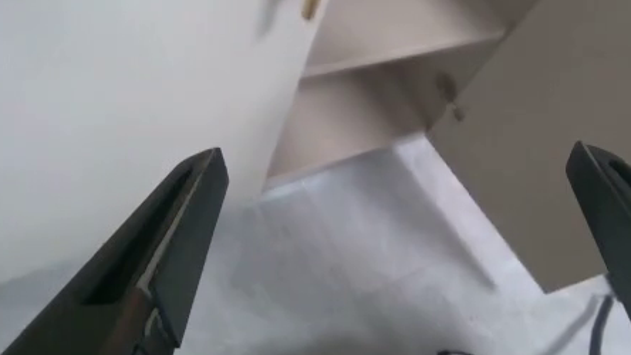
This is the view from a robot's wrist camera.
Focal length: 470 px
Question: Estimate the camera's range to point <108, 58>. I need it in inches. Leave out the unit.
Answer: 13.5

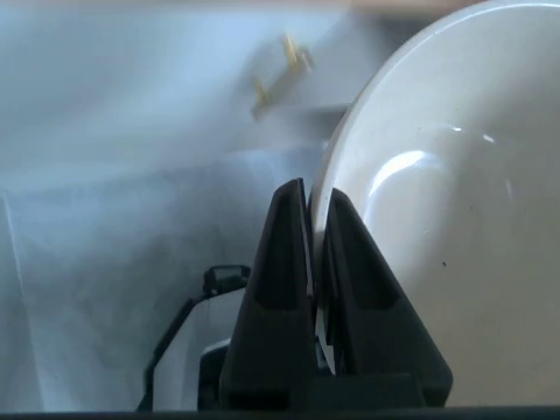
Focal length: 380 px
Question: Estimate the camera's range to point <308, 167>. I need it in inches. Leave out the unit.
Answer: 42.2

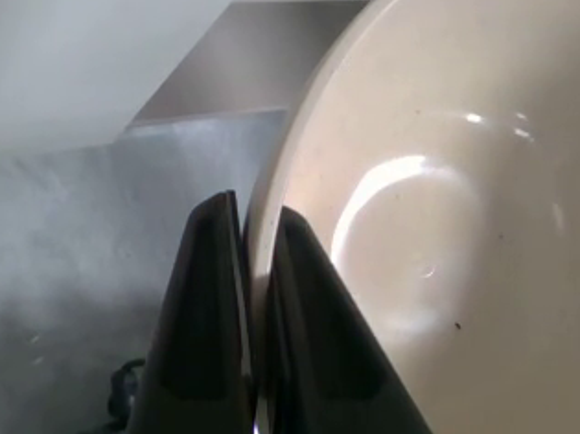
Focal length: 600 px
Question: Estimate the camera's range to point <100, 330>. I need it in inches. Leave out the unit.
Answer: 29.1

